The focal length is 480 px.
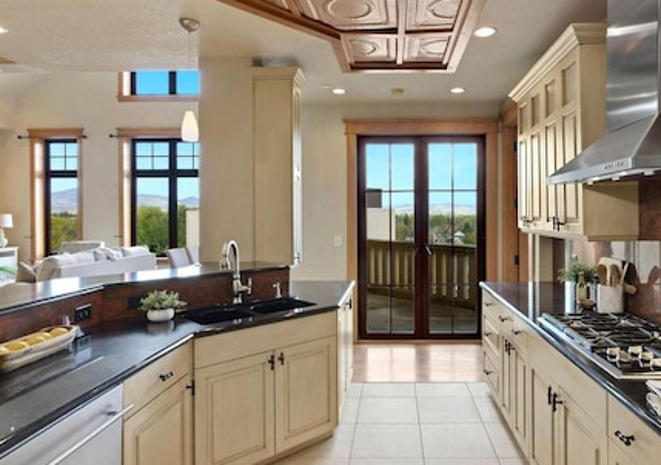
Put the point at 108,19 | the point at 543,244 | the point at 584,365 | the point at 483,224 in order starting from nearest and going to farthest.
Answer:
the point at 584,365
the point at 108,19
the point at 543,244
the point at 483,224

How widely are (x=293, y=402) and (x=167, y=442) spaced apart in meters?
0.83

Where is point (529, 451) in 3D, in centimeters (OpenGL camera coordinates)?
(108, -119, -246)

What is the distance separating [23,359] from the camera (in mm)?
1948

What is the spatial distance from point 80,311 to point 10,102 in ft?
28.1

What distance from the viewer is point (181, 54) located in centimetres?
398

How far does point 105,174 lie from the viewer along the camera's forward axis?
913 centimetres

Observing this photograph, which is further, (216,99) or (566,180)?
(216,99)

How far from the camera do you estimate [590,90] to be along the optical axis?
252cm

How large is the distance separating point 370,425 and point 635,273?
1.99m

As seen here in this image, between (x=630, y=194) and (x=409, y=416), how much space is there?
2128 mm

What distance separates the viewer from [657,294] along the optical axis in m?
2.33

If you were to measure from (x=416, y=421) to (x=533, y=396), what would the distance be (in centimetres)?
114

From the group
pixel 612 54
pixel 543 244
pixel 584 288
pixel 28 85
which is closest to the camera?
pixel 612 54

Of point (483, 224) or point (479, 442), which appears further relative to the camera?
point (483, 224)

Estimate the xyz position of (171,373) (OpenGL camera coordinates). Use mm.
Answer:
(-698, -633, -2226)

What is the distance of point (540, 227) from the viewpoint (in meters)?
3.32

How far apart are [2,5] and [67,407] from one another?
2.77m

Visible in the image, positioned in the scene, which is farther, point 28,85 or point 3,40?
point 28,85

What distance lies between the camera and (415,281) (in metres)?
5.46

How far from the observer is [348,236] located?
550 cm

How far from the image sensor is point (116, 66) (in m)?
4.33

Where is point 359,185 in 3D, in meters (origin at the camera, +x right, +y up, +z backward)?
(0.36, 0.54, -5.51)
